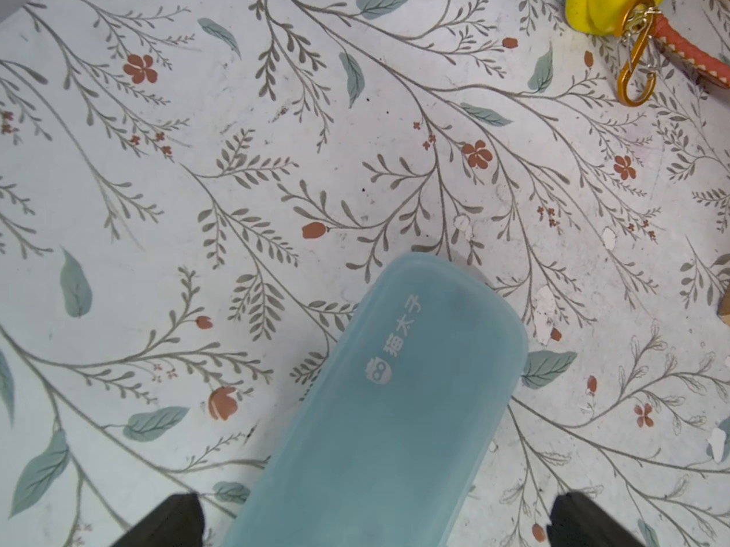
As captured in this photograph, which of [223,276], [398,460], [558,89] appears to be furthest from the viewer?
[558,89]

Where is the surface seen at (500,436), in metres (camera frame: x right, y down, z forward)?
(0.062, 0.071, 0.172)

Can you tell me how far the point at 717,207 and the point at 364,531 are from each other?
0.820 ft

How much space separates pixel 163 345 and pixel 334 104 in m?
0.127

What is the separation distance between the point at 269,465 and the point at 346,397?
3.7 centimetres

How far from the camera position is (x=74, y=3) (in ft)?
0.601

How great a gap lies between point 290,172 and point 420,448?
0.125 meters

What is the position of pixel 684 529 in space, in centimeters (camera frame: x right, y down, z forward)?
(15.6, 11.7, 17.4)

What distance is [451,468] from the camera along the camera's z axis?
146mm

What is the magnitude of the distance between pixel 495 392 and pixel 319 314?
0.081 m

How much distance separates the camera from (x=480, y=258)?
0.188 m

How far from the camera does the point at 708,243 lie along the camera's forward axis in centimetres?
20.8

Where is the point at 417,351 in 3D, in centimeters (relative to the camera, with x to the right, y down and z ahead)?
(2.1, 3.0, 15.6)

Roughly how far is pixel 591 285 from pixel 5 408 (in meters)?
0.256

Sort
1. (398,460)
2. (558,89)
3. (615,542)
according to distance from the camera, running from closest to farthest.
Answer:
(615,542)
(398,460)
(558,89)

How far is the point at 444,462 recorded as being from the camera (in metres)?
0.146

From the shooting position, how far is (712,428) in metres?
0.186

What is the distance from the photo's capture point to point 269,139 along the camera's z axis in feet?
0.603

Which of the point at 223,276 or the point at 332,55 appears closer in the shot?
the point at 223,276

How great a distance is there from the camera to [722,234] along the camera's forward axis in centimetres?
21.0

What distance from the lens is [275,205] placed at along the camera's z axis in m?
0.178

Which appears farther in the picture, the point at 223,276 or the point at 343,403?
the point at 223,276

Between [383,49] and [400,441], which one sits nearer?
[400,441]
